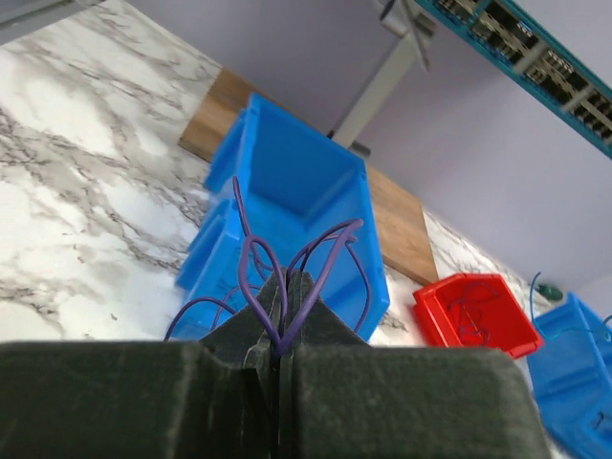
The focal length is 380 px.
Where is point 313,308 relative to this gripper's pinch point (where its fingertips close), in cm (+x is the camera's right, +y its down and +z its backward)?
(0.8, 0.1, 4.8)

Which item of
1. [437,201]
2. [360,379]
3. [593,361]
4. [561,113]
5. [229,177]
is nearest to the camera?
[360,379]

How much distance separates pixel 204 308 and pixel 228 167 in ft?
0.52

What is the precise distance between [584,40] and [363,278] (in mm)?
385

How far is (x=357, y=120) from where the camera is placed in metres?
0.50

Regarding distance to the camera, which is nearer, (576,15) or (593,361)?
(576,15)

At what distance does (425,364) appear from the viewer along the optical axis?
3.3 cm

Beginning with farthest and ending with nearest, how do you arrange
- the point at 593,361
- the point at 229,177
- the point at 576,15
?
the point at 593,361
the point at 576,15
the point at 229,177

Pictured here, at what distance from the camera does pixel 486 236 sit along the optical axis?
824 millimetres

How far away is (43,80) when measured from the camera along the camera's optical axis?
37.3 centimetres

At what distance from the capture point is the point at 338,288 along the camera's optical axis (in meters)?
0.36

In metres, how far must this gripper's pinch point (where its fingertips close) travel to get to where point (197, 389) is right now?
0.12

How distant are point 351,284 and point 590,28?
0.41 meters

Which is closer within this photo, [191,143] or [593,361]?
[191,143]

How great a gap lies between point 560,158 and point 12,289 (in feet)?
2.69

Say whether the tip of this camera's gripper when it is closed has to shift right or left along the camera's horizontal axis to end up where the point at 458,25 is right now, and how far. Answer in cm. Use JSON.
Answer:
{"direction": "right", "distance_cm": 13.3}

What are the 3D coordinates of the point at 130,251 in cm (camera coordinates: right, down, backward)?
(-15.4, 1.5, -32.2)

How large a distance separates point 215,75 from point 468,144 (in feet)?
1.51

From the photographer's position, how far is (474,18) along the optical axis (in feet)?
1.02

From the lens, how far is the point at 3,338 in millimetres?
234

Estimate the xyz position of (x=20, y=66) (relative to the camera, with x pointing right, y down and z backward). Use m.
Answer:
(-0.285, -0.166, -0.366)

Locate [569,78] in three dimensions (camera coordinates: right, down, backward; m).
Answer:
(0.237, -0.141, -0.337)

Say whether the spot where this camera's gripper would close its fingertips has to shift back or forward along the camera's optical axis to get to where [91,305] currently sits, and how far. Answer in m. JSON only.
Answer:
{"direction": "forward", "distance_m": 0.128}

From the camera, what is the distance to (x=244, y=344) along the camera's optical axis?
7.6 centimetres

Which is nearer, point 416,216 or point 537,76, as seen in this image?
point 537,76

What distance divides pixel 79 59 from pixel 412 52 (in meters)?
0.38

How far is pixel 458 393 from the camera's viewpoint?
3.1cm
